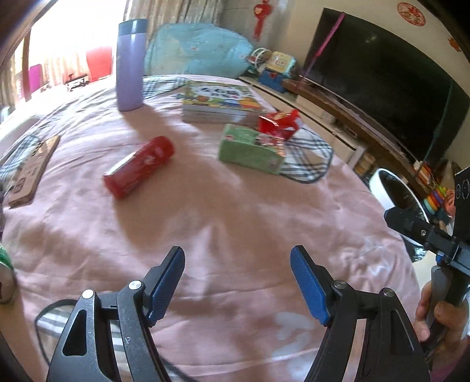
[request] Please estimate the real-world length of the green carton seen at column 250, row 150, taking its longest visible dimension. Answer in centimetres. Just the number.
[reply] 8.2
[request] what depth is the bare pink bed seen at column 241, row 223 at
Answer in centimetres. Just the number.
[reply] 17.6
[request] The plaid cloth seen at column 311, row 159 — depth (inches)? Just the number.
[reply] 11.3
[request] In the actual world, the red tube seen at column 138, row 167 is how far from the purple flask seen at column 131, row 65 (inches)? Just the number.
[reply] 9.5
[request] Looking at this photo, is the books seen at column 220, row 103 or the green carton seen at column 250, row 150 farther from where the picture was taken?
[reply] books
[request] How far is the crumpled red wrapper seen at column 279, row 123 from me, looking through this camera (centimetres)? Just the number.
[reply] 26.0
